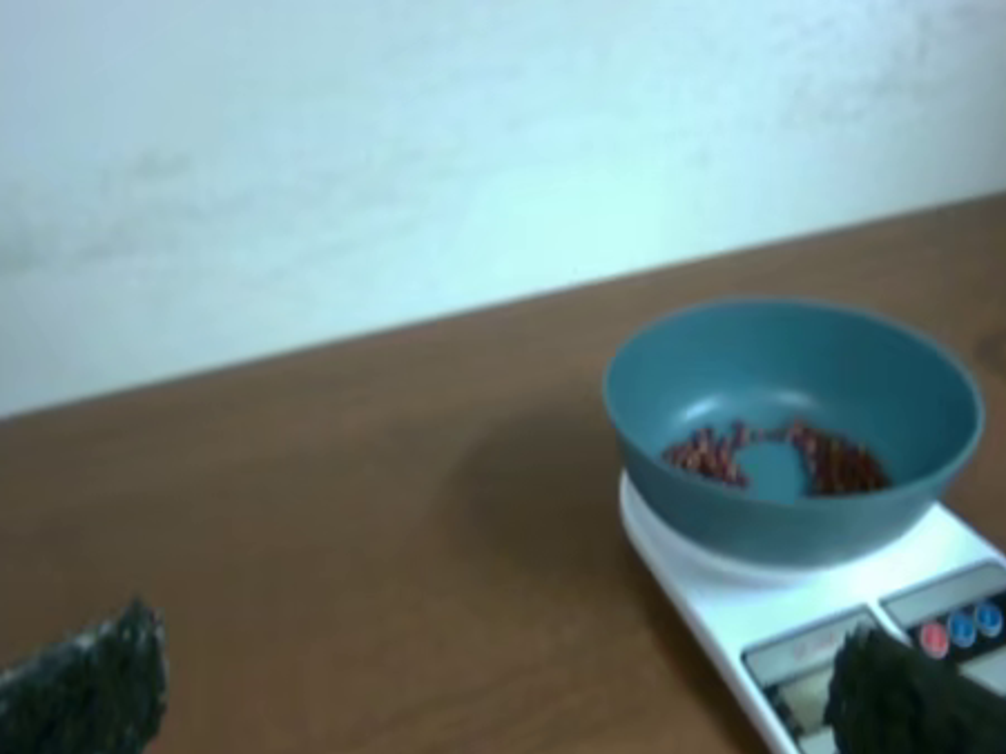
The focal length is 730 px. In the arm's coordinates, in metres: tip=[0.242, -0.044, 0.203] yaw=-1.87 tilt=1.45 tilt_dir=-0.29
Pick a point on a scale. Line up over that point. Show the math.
Scale: at (933, 590)
Where the gripper would land: below the image
Error right in the image ≈ 0.177 m
Error up in the image ≈ 0.169 m
Image right, in the arm's axes = (cos(yaw), sin(yaw)) = (cos(-1.87), sin(-1.87)) = (-0.295, -0.956)
Image up, in the arm's axes = (-sin(yaw), cos(yaw)) = (0.956, -0.295)
Move = error right × image right + error up × image up = 0.177 × (-0.295, -0.956) + 0.169 × (0.956, -0.295) = (0.109, -0.219) m
New position = tip + move = (0.242, -0.044) + (0.109, -0.219) = (0.351, -0.263) m
Length of the move = √(0.109² + (-0.219)²) = 0.245 m
Lined up before moving (within 0.02 m)? 0.245 ≥ 0.02, so no
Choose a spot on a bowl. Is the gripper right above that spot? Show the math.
Bowl: at (768, 364)
Where the gripper would land: below the image
Error right in the image ≈ 0.137 m
Error up in the image ≈ 0.305 m
Image right, in the arm's axes = (cos(yaw), sin(yaw)) = (cos(-1.87), sin(-1.87)) = (-0.295, -0.956)
Image up, in the arm's axes = (-sin(yaw), cos(yaw)) = (0.956, -0.295)
Move = error right × image right + error up × image up = 0.137 × (-0.295, -0.956) + 0.305 × (0.956, -0.295) = (0.251, -0.221) m
New position = tip + move = (0.242, -0.044) + (0.251, -0.221) = (0.493, -0.265) m
Length of the move = √(0.251² + (-0.221)²) = 0.334 m
Lined up (within 0.02 m)? 0.334 ≥ 0.02, so no
